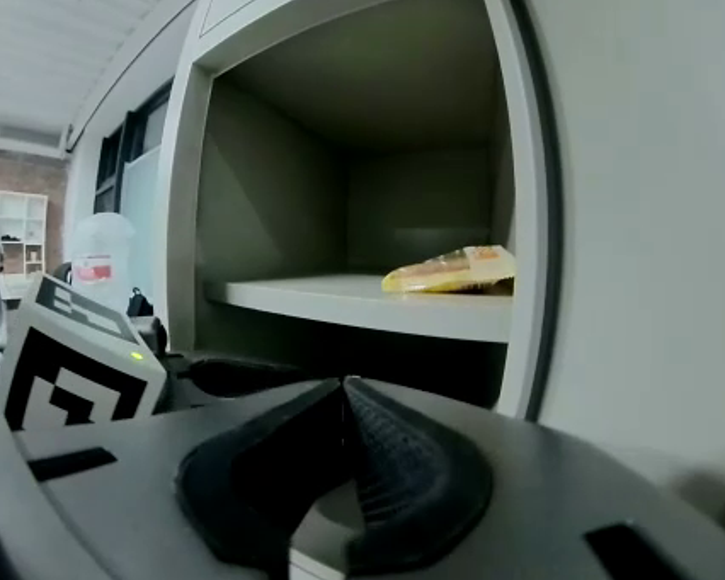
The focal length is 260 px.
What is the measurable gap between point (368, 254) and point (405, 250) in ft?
0.26

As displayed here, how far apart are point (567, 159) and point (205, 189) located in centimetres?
28.9

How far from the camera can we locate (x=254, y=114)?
0.861ft

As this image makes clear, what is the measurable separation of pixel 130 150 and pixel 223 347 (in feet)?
9.87

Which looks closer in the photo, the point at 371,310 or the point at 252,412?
the point at 252,412

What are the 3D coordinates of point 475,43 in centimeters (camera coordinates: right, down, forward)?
(11.3, -22.6, 16.7)

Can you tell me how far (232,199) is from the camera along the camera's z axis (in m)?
0.26

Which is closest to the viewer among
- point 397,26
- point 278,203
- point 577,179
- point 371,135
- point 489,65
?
point 577,179

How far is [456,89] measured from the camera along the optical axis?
0.25 m

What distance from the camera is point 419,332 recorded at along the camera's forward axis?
164mm

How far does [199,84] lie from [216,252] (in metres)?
0.17

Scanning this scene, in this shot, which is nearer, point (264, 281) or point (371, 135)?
point (264, 281)

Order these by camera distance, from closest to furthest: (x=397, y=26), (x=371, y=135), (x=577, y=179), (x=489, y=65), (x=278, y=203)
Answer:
(x=577, y=179), (x=397, y=26), (x=489, y=65), (x=278, y=203), (x=371, y=135)

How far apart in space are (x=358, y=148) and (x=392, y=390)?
481 mm

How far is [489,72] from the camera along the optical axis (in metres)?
0.21

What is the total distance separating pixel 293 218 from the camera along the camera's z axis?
0.37m

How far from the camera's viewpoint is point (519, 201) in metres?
0.09

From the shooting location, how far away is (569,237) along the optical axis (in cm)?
7.8

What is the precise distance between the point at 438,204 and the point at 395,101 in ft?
0.75

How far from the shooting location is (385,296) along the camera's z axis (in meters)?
0.19

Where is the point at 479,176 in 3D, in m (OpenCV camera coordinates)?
(0.222, -0.207, 0.431)

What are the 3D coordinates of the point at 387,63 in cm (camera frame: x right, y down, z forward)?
(3.0, -23.1, 20.5)

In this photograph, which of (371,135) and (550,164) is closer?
(550,164)
